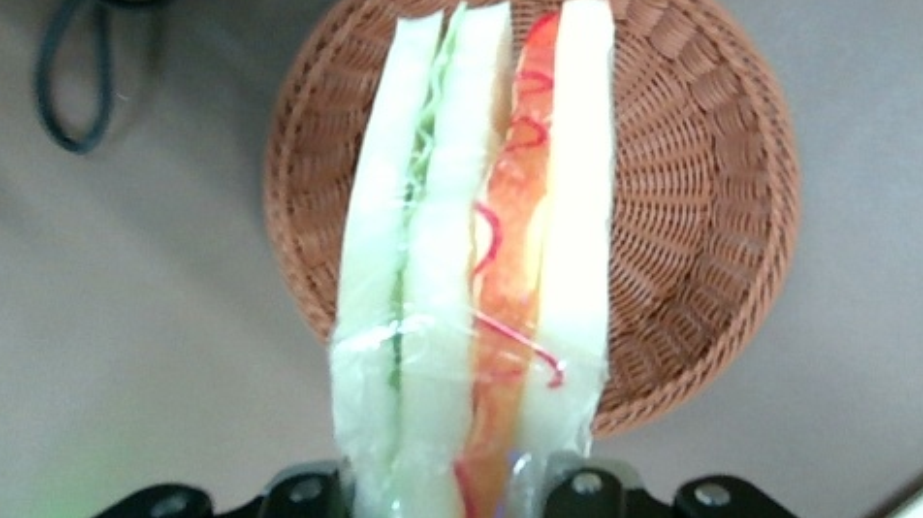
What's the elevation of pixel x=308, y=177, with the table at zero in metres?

Its height is 0.038 m.

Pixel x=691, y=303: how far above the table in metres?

Its height is 0.025 m.

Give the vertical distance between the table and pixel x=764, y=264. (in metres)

Its height is 0.057 m.

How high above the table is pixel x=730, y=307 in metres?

It's 0.050 m up.

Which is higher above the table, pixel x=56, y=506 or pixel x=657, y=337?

Pixel x=657, y=337 is higher.

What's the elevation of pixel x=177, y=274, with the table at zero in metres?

It's 0.000 m up.

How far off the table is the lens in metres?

The camera is at 0.455 m.

